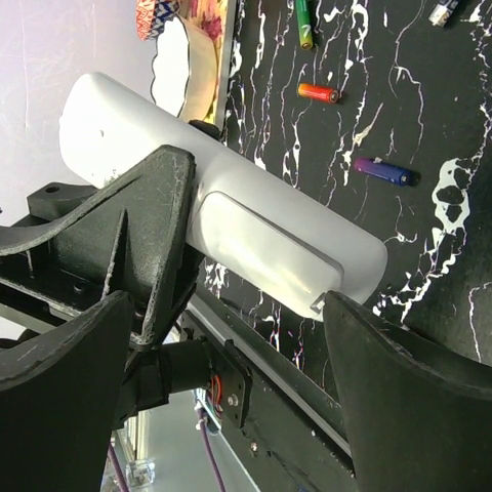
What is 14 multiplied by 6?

14 multiplied by 6 is 84.

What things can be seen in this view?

There are several small batteries on a black marbled surface, a pale container with a wavy rim, some patterned items, and black and white gripper parts.

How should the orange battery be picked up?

Grip it gently around its sides so that it doesn't roll away.

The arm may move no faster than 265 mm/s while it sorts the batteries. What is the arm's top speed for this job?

The arm's top speed is 265 mm/s.

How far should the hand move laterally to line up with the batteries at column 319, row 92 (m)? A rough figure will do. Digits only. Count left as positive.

-0.07

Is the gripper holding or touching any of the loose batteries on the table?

No, none of them

